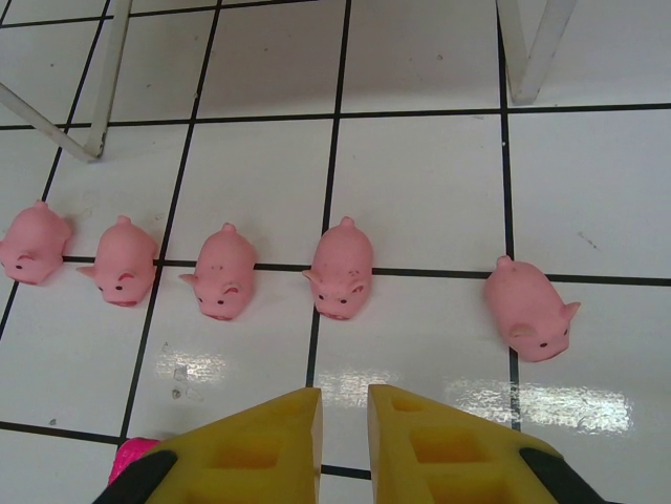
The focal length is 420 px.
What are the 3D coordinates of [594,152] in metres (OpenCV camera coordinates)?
(0.142, -0.057, 0.225)

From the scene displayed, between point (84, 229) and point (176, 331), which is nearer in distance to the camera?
point (176, 331)

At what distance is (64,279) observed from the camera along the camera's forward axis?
0.26 m

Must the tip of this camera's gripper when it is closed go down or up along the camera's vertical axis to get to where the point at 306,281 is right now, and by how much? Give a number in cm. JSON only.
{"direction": "up", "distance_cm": 2.0}

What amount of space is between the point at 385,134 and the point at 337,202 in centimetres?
5.2

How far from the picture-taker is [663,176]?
0.21m

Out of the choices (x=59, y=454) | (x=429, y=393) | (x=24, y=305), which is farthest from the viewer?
(x=24, y=305)

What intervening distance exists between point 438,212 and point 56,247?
23.2cm

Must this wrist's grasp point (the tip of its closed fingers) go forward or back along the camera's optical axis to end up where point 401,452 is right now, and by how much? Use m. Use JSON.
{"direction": "back", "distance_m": 0.031}

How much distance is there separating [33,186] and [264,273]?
0.19 meters

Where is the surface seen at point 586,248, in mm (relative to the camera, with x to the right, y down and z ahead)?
(128, -4, 210)

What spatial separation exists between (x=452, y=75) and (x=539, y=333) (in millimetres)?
165

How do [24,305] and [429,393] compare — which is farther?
[24,305]

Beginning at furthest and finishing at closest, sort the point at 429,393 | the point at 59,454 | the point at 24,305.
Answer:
the point at 24,305, the point at 59,454, the point at 429,393

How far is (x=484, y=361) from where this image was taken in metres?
0.20

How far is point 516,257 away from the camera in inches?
8.45

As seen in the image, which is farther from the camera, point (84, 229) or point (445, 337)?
point (84, 229)

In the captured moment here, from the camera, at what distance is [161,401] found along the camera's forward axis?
8.82 inches

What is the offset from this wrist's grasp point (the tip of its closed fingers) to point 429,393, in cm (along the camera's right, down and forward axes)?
(4.4, 3.2, 10.9)

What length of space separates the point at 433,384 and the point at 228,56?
10.08 inches

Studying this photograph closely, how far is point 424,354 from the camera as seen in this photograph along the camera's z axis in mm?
208

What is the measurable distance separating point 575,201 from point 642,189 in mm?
34

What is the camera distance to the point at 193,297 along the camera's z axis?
9.44 inches

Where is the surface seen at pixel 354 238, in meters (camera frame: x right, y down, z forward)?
(0.010, -0.009, 0.207)

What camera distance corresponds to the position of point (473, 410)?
19.6cm

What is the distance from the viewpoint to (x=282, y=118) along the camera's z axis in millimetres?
268

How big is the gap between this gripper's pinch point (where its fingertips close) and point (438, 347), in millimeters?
126
